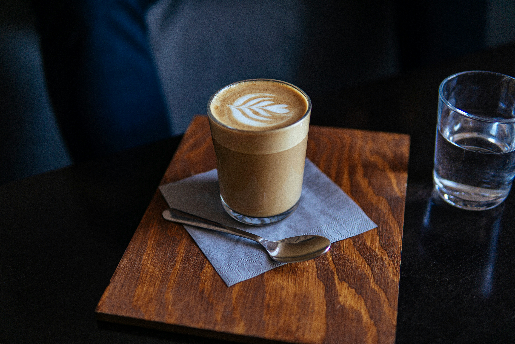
required jaw opening for the drinking glass of coffee @ (260, 148) (cm):
7.2
lens-to-spoon handle distance (cm):
46.9
the drinking glass of coffee @ (260, 148) distance from viewpoint (cm):
42.5
